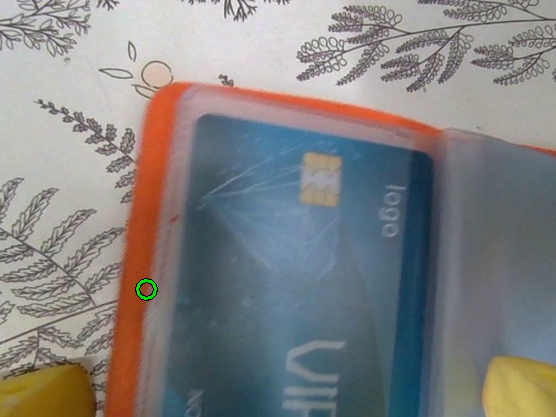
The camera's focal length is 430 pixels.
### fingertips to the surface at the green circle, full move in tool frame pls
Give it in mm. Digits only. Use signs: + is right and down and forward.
(-28, -23, 2)

